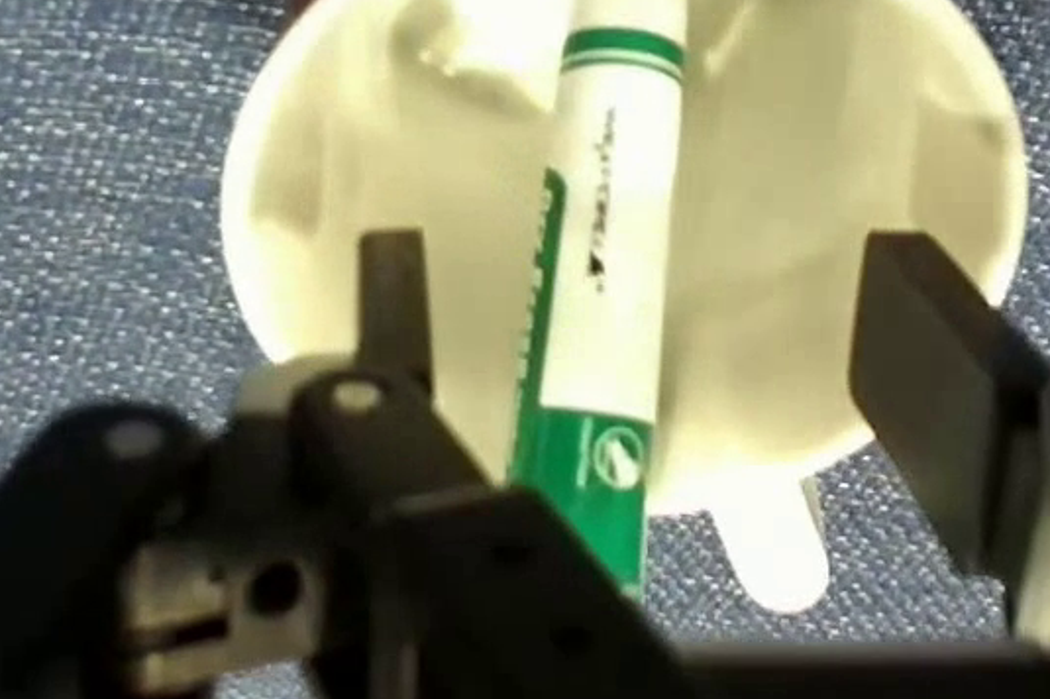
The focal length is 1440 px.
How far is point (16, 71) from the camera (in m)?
0.263
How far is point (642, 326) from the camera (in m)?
0.166
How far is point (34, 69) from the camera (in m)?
0.262
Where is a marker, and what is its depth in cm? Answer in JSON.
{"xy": [587, 403], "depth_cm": 16.3}
